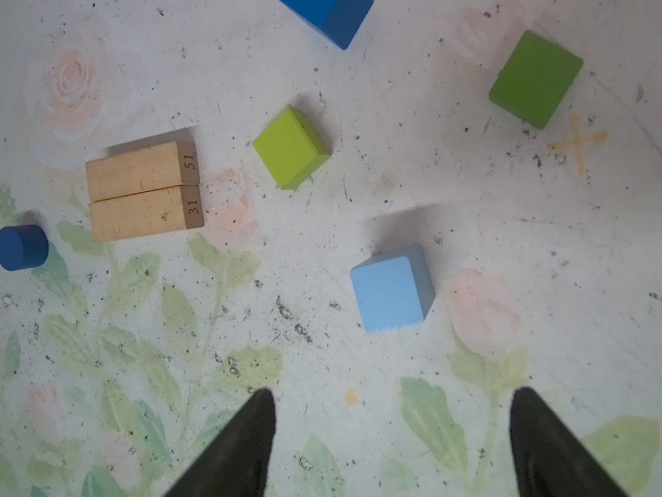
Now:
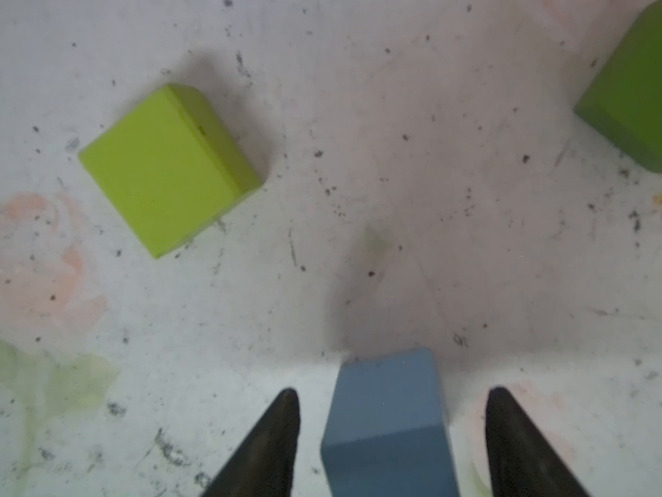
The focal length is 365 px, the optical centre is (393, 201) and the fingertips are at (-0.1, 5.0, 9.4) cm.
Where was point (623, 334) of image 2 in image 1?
[540, 234]
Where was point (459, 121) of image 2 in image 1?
[428, 112]
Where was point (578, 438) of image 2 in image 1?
[519, 308]
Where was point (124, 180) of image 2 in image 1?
[270, 152]
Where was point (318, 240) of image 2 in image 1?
[358, 184]
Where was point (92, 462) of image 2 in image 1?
[245, 315]
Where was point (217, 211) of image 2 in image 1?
[310, 169]
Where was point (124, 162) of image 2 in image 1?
[270, 144]
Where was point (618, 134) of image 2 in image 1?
[512, 109]
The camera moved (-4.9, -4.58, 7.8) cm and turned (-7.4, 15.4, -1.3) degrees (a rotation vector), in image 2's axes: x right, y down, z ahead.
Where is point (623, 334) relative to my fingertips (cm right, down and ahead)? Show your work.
In image 1: (540, 234)
Lens distortion: small
With the camera's turn undone = (540, 234) rotated by (7.4, -15.4, 1.3) degrees = (434, 188)
Disparity in x = 434 - 623 = -189 px
Pixels from centre = 434 - 393 = 41 px
Depth = (focal length · move right - pixels from centre · move ahead) / disparity = (365 · (-4.9) - 41 · 7.8) / (-189) = (-1788.5 - 319.8) / (-189) = -2108.3 / (-189) = 11.2 cm
Right of the camera ≈ 7.1 cm
Down from the camera ≈ 3.8 cm
From the fingertips = (right, down, depth) - fingertips = (7.1, 3.8, 11.2) - (-0.1, 5.0, 9.4) = (7.2, -1.2, 1.8) cm
If I closed now, would that point be between the fingertips? no
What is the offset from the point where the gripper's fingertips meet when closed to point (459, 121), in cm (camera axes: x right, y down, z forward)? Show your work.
In image 1: (428, 112)
Lens distortion: small
With the camera's turn undone = (428, 112) rotated by (7.4, -15.4, 1.3) degrees = (331, 58)
Disparity in x = 331 - 459 = -128 px
Pixels from centre = 331 - 393 = -62 px
Depth = (focal length · move right - pixels from centre · move ahead) / disparity = (365 · (-4.9) - (-62) · 7.8) / (-128) = (-1788.5 - (-483.6)) / (-128) = -1304.9 / (-128) = 10.2 cm
Right of the camera = (x - centre x) · depth / focal length = (459 - 393) · 10.2 / 365 = 1.8 cm
Down from the camera = (y - centre y) · depth / focal length = (121 - 201) · 10.2 / 365 = -2.2 cm
From the fingertips = (right, down, depth) - fingertips = (1.8, -2.2, 10.2) - (-0.1, 5.0, 9.4) = (1.9, -7.2, 0.8) cm
If I closed now, would that point be between the fingertips? no
